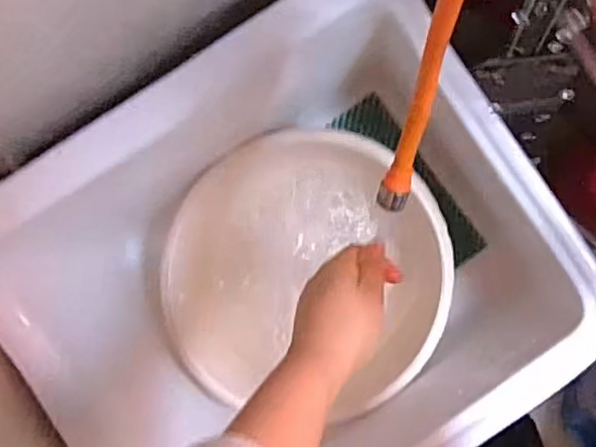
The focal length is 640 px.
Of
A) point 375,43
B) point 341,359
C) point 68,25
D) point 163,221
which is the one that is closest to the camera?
point 341,359

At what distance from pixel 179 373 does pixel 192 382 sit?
0.017 m

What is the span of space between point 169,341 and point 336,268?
34.1 cm

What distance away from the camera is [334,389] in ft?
1.342

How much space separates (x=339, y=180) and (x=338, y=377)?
44.1cm

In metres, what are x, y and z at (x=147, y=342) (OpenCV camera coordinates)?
(-0.152, 0.120, 0.740)

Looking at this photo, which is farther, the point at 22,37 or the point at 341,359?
the point at 22,37

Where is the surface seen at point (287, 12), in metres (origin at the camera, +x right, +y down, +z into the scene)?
(-0.009, -0.187, 0.559)

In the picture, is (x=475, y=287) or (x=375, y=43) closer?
(x=375, y=43)

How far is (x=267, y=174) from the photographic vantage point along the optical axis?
0.839 meters

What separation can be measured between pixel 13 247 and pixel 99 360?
0.148 m

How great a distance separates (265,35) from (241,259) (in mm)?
346

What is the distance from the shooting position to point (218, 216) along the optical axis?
83.7 cm

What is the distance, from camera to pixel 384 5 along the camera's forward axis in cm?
57.1

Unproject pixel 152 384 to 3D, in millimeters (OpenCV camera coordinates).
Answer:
(-144, 160, 732)

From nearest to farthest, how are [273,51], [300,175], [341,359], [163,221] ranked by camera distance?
[341,359]
[273,51]
[163,221]
[300,175]

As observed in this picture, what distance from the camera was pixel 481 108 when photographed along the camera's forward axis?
585 mm

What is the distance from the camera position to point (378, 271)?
0.479 m

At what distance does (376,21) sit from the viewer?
58.6 cm

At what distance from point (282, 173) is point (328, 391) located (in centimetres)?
46.4

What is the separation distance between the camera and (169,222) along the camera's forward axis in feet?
2.436

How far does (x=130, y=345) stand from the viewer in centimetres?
72.4

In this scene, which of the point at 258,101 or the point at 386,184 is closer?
the point at 386,184
